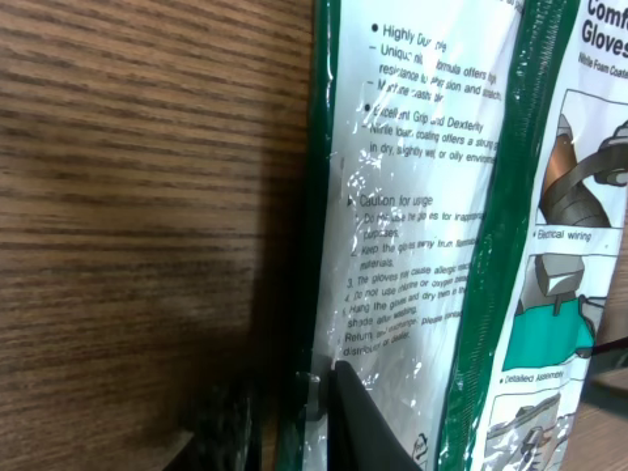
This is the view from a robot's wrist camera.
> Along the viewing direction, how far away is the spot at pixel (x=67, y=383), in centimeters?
Approximately 7.6 centimeters.
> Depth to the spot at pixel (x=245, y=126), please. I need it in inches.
3.3 inches from the camera.
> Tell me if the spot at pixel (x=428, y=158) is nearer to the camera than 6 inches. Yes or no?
Yes
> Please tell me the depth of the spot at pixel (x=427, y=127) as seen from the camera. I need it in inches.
About 4.0 inches from the camera.
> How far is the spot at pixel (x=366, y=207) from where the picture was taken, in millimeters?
Roughly 97 millimeters from the viewpoint.
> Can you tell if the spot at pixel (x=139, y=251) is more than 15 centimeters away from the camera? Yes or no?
No
